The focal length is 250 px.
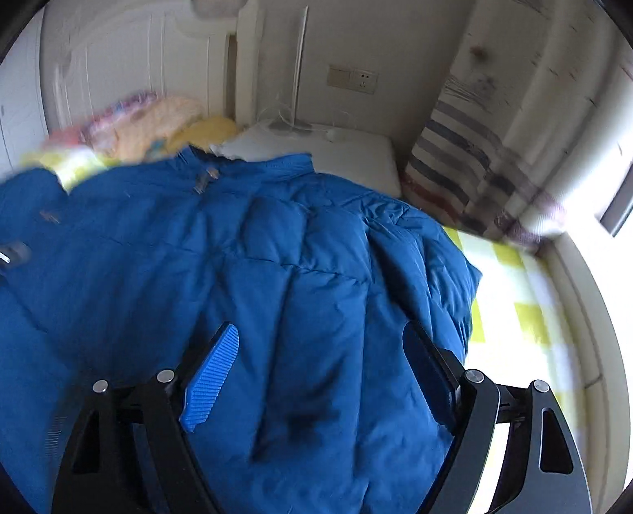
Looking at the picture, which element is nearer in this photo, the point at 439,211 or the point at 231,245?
the point at 231,245

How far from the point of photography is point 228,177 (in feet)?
0.723

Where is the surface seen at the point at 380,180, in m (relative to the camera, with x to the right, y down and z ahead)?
(0.163, -0.194, 0.613)

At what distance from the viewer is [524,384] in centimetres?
13.1

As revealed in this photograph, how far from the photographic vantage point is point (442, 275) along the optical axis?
0.517 ft

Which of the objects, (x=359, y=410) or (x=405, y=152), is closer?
(x=359, y=410)

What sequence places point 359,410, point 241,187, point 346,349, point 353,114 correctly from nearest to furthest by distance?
point 359,410, point 346,349, point 241,187, point 353,114

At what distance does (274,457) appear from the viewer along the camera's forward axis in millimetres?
84

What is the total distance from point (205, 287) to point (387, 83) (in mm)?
852

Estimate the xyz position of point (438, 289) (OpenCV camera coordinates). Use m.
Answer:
(0.080, 0.021, 0.152)

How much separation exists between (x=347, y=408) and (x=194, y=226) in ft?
0.484

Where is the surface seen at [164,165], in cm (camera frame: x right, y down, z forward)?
(-17.5, -10.5, 24.1)

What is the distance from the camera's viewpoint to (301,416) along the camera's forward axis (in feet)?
0.325

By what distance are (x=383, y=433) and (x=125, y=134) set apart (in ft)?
3.075

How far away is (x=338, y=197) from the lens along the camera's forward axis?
0.704ft

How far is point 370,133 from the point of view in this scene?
2.679ft

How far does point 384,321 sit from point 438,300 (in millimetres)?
40

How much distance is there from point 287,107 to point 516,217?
82.0cm

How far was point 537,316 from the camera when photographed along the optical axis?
17.9 cm

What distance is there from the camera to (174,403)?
0.060 meters

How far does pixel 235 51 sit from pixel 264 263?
3.042ft

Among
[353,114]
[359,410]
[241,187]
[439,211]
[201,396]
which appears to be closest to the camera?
[201,396]

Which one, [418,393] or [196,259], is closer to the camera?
[418,393]
